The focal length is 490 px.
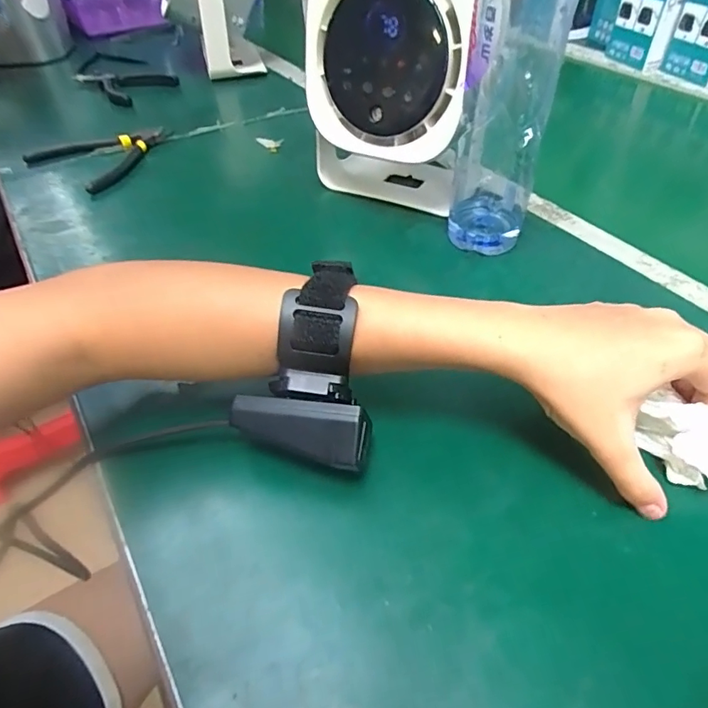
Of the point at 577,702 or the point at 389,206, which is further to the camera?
the point at 389,206

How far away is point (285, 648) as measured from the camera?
0.680 ft

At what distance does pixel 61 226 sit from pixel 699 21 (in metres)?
0.843

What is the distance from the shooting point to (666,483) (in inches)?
9.95

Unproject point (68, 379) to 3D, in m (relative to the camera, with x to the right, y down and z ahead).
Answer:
(-0.133, 0.012, 0.236)

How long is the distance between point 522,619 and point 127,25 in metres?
1.120

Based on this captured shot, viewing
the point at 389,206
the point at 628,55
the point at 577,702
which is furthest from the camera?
the point at 628,55

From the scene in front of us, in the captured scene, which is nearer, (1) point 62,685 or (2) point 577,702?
(2) point 577,702

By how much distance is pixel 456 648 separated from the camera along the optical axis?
0.205m

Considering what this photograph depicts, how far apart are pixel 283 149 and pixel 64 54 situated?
513mm

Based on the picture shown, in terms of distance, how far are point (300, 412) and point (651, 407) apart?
0.610ft

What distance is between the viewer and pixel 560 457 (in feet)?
0.883

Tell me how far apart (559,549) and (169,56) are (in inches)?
38.84

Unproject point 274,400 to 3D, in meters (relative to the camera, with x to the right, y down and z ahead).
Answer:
(-0.040, 0.024, 0.248)

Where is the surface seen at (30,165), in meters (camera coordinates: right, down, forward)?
(-0.343, -0.199, 0.547)

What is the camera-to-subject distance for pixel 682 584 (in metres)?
0.216

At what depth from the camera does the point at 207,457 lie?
28.2 centimetres

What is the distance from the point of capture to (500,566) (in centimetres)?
23.1

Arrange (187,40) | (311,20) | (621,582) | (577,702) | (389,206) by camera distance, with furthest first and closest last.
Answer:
(187,40) → (389,206) → (311,20) → (621,582) → (577,702)

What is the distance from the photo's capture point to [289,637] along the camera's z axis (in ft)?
0.691

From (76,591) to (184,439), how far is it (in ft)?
1.000

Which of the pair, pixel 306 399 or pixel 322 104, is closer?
pixel 306 399

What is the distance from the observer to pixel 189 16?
2.274ft
